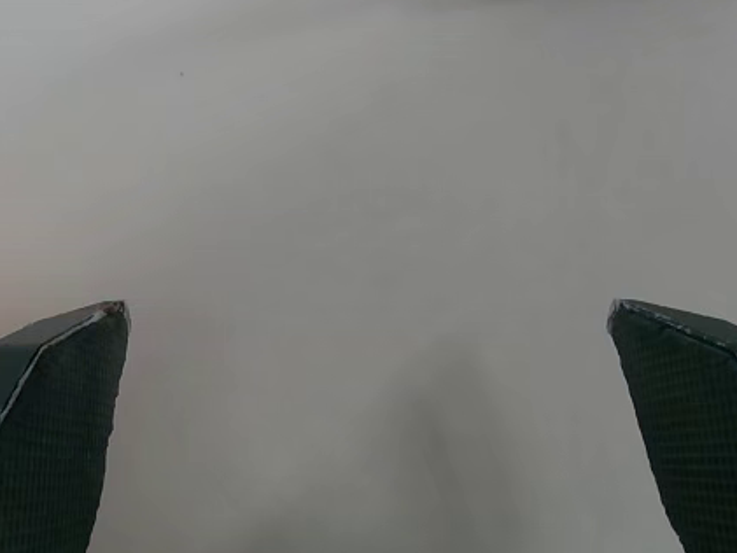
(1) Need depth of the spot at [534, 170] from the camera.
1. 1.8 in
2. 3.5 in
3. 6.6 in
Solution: 3
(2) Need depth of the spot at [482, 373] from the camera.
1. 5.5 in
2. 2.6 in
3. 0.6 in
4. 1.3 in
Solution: 1
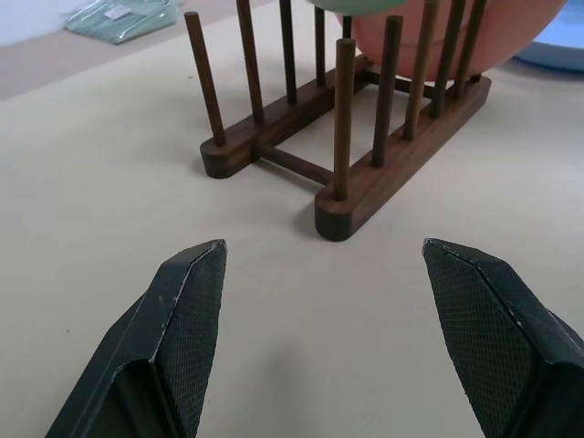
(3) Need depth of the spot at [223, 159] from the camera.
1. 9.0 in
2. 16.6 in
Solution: 1
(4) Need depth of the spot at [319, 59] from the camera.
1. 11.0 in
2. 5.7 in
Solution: 1
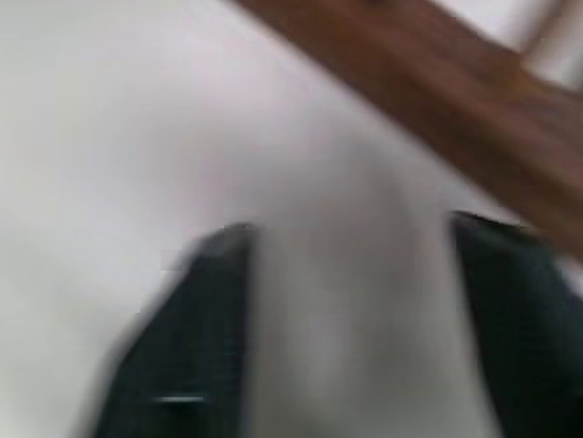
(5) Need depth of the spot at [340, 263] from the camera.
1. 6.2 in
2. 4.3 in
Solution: 2
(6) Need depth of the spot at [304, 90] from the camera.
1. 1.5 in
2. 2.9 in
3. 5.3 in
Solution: 3
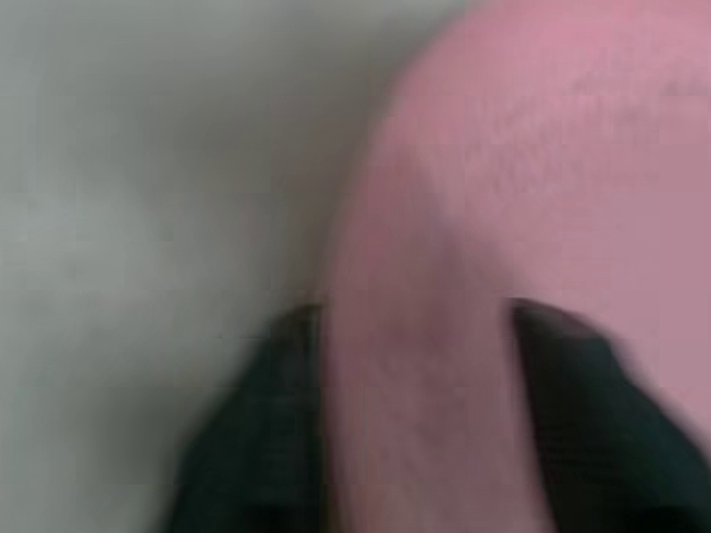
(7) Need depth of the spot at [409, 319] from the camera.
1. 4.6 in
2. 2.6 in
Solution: 1
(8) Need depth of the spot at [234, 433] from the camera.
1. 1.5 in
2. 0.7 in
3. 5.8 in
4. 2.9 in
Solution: 4
